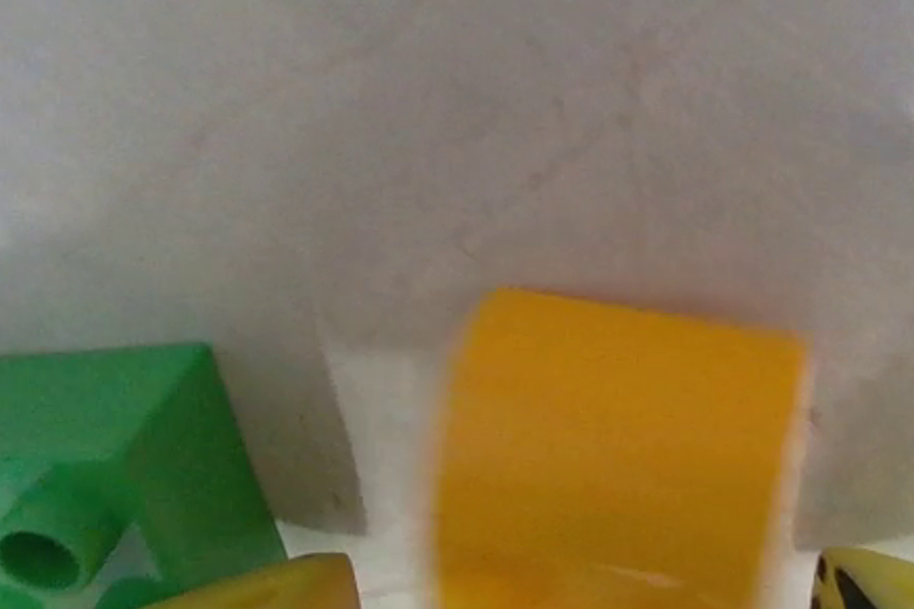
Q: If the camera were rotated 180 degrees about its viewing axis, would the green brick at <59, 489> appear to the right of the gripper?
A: yes
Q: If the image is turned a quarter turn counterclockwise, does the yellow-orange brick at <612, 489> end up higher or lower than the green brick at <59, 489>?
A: higher
